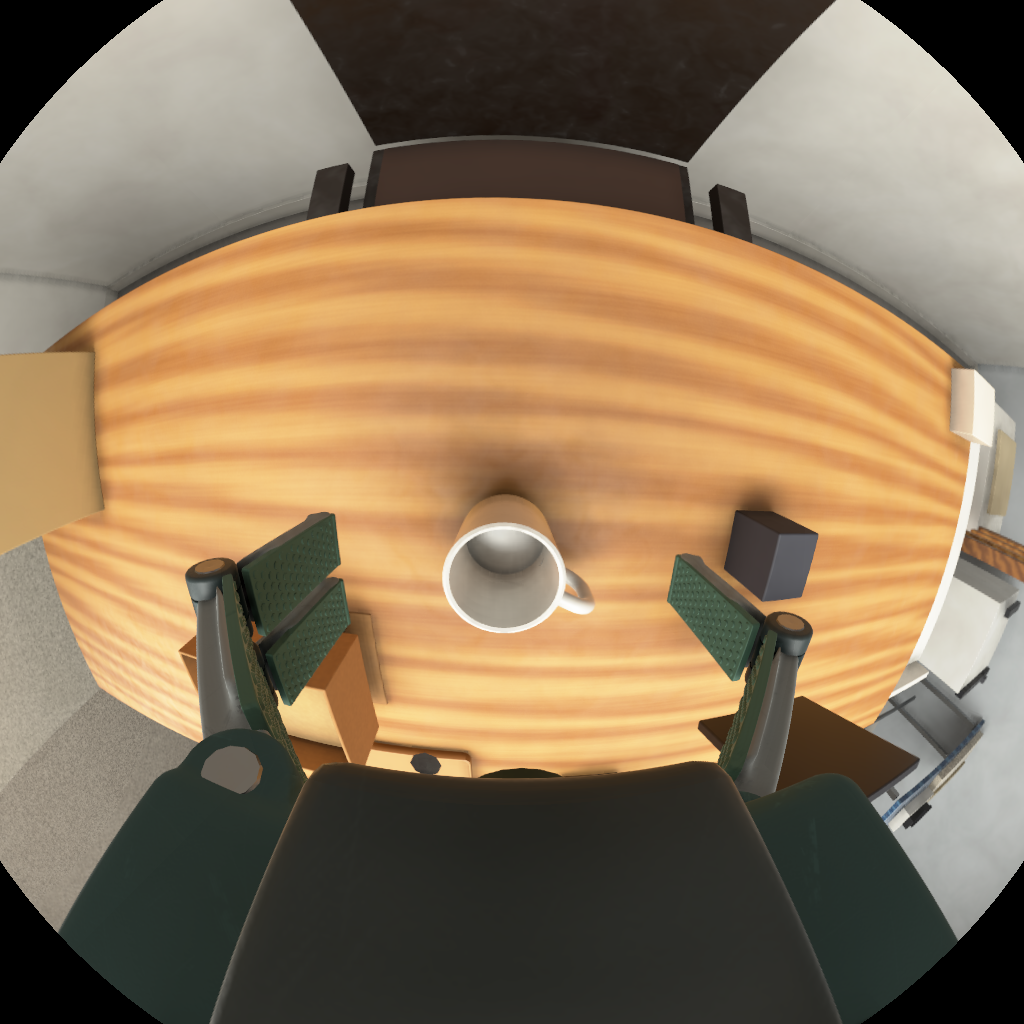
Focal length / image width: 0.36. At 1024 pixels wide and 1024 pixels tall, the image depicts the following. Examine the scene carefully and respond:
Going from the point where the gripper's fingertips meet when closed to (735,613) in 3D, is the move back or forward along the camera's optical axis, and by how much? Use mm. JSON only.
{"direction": "back", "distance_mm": 56}

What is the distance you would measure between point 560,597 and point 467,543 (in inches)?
4.08

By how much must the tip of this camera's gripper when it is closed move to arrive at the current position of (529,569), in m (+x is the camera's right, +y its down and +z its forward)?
(0.017, 0.016, 0.131)

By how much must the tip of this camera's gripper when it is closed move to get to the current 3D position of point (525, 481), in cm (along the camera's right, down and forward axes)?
(1.3, -5.6, 12.2)

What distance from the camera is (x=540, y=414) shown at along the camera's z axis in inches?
11.07

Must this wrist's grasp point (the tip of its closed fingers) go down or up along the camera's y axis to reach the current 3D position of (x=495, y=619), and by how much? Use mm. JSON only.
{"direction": "down", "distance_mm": 41}

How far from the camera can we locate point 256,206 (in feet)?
2.31

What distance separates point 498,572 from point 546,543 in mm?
102

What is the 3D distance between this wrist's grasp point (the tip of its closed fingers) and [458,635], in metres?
0.19

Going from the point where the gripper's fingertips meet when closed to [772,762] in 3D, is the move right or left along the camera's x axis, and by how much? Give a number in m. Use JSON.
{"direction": "right", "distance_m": 0.062}

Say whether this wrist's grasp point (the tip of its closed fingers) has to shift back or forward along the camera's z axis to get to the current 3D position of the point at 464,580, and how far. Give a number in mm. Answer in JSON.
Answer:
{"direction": "forward", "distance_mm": 90}

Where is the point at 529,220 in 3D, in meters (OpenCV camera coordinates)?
(0.014, -0.234, 0.237)

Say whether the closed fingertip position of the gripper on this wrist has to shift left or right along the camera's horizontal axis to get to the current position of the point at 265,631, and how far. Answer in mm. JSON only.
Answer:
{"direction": "left", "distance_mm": 83}

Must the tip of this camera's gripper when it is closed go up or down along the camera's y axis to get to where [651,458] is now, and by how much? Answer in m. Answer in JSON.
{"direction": "up", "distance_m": 0.075}

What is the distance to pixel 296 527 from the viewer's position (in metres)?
0.14

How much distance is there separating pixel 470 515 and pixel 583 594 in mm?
100

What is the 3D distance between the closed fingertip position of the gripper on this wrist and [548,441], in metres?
0.15

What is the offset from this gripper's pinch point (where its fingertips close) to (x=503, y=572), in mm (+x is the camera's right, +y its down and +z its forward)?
(-5, 19, 137)

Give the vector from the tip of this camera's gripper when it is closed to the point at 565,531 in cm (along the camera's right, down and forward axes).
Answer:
(4.6, -1.5, 13.4)

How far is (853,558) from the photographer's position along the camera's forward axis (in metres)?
0.32
